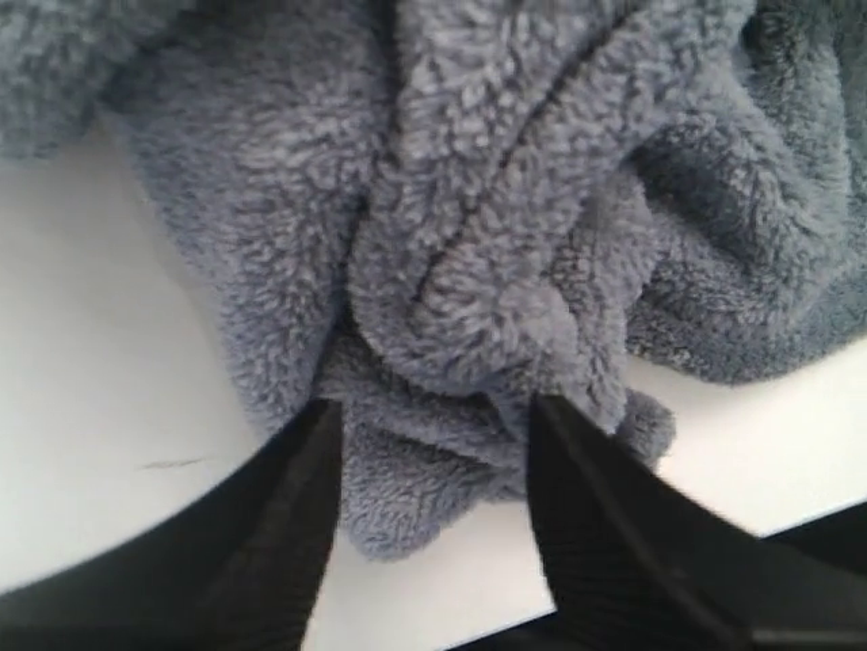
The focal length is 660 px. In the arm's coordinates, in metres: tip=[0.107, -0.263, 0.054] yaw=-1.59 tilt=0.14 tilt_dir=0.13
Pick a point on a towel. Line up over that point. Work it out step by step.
Towel: at (438, 209)
Going straight down, the gripper lands at: (441, 430)
Offset right in the image ≈ -0.001 m
Offset up in the image ≈ 0.048 m
Image right, in the arm's axes = (cos(yaw), sin(yaw)) = (cos(-1.59), sin(-1.59)) = (-0.019, -1.000)
Image up, in the arm's axes = (-sin(yaw), cos(yaw)) = (1.000, -0.019)
Move = offset right × image right + offset up × image up = -0.001 × (-0.019, -1.000) + 0.048 × (1.000, -0.019) = (0.048, 0.000) m
Goal = tip + move = (0.107, -0.263) + (0.048, 0.000) = (0.155, -0.263) m
Distance to move = √(0.048² + 0.000²) = 0.048 m
Lined up to begin with (within 0.02 m)? 0.048 ≥ 0.02, so no
